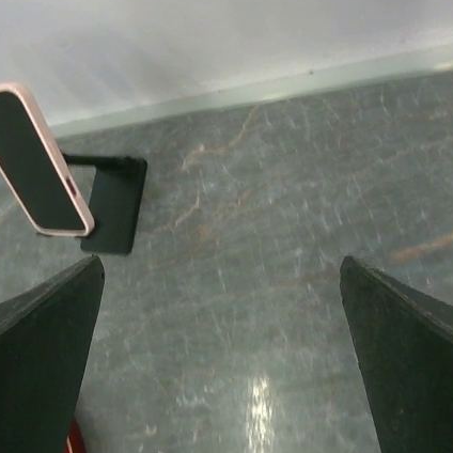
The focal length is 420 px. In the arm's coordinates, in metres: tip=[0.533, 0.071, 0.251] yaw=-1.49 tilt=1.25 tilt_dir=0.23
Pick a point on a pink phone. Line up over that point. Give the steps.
Pink phone: pixel (27, 159)
Spot straight below the gripper: (339, 320)
Gap right in the picture ≈ -0.237 m
Gap up in the picture ≈ 0.138 m
Picture right, in the arm's axes = (cos(yaw), sin(yaw)) = (cos(-1.49), sin(-1.49)) = (0.081, -0.997)
Picture up, in the arm's axes = (-sin(yaw), cos(yaw)) = (0.997, 0.081)
Move = gap right × picture right + gap up × picture up = -0.237 × (0.081, -0.997) + 0.138 × (0.997, 0.081) = (0.118, 0.247) m
Goal = tip + move = (0.533, 0.071) + (0.118, 0.247) = (0.651, 0.318) m
Distance to move = √(0.118² + 0.247²) = 0.274 m
Lined up before the move (within 0.02 m)? 0.274 ≥ 0.02, so no
